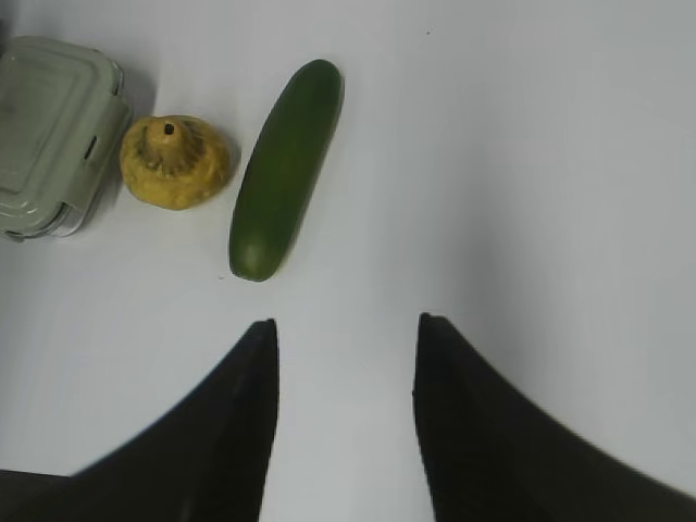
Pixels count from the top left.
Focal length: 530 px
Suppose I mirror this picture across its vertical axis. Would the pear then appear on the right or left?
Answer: right
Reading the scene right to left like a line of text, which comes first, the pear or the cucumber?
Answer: the cucumber
